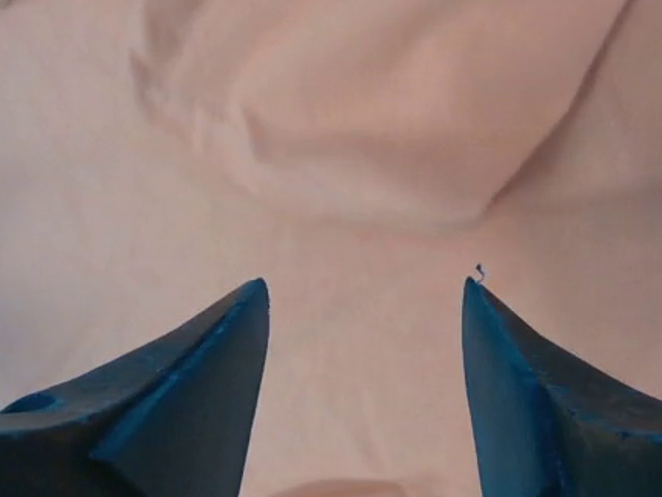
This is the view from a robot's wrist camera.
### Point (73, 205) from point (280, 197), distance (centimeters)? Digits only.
12.4

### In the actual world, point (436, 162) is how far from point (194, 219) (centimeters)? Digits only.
11.6

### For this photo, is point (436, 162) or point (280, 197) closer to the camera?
point (436, 162)

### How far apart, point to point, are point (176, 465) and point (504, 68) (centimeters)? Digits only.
14.9

